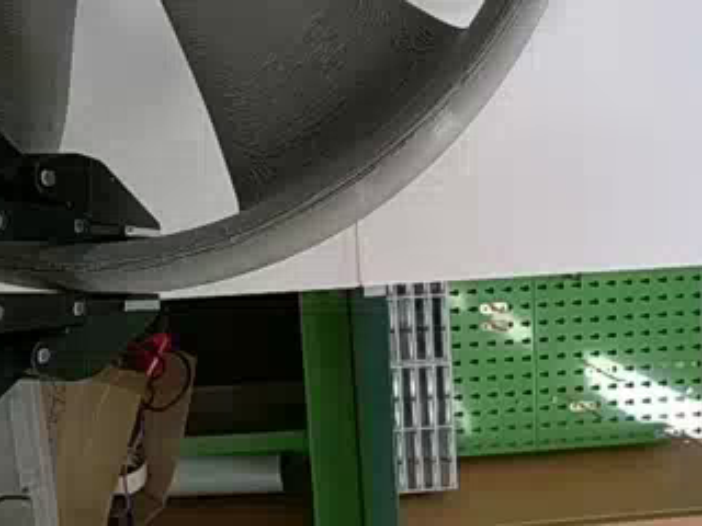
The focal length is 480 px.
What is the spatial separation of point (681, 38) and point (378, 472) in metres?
0.483

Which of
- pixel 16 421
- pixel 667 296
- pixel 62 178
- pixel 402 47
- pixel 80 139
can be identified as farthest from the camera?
pixel 667 296

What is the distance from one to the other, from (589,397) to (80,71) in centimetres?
141.3

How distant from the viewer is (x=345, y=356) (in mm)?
561

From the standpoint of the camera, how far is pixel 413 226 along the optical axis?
1.405ft

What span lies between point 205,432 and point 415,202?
124.9 cm

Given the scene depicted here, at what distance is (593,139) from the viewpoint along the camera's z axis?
0.428m

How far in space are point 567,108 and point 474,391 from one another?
104.7 centimetres

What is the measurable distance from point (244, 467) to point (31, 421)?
2.016 ft

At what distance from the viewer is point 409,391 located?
115.8cm

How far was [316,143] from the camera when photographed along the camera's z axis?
0.136 metres

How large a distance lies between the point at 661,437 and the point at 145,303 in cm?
162.6

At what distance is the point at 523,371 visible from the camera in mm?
1329

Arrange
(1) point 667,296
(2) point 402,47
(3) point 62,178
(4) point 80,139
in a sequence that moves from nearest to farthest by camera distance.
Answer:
(3) point 62,178 → (2) point 402,47 → (4) point 80,139 → (1) point 667,296

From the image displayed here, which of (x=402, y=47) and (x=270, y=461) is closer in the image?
(x=402, y=47)

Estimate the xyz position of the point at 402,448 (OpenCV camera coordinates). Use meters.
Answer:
(0.128, 0.460, 1.167)

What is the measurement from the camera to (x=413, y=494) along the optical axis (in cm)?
119.9

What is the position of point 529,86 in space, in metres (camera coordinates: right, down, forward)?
(0.160, -0.158, 0.424)

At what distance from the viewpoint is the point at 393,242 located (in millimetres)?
428

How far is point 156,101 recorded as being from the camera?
0.417 m

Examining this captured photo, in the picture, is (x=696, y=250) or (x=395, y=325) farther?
(x=395, y=325)

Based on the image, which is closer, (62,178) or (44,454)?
(62,178)

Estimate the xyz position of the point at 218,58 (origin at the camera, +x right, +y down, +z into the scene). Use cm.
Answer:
(-3.8, -6.0, 13.7)
